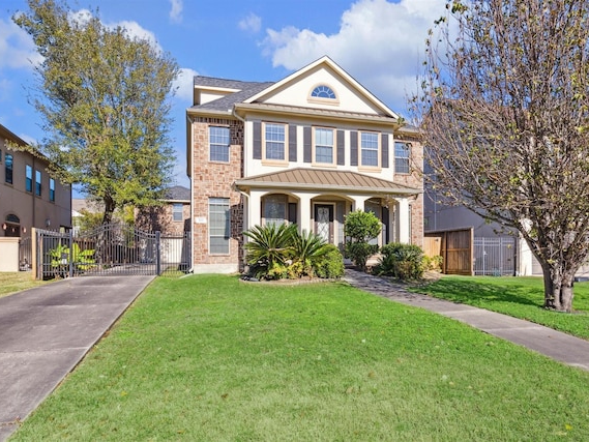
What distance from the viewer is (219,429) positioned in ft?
11.1

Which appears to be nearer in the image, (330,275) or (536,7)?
(536,7)

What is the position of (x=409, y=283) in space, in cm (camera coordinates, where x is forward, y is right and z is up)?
(1260, 365, -197)

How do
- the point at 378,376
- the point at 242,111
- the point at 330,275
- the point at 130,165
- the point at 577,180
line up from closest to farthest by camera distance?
the point at 378,376 → the point at 577,180 → the point at 330,275 → the point at 242,111 → the point at 130,165

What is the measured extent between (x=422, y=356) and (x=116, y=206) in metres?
20.1

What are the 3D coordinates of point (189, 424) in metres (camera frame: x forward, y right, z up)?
(3.47, -0.90, -1.77)

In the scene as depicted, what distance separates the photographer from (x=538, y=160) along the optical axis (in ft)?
25.5

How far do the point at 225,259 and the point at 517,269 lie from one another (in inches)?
486

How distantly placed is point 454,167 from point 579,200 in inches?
101

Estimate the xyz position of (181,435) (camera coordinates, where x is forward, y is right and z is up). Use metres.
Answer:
(3.30, -0.93, -1.77)

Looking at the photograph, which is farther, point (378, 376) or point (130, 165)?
point (130, 165)

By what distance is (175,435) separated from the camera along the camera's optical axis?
3310mm

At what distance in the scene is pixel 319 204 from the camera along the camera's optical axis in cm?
1725

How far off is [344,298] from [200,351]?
477 cm

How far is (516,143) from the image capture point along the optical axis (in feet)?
26.3

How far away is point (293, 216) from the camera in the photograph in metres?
17.0

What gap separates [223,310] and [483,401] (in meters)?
5.50

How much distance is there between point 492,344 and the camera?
19.0ft

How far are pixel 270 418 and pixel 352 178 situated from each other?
13437 mm

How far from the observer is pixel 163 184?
21.5m

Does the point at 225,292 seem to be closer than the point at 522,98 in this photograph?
No

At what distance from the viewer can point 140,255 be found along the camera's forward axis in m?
25.3

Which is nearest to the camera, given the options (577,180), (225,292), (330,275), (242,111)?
(577,180)
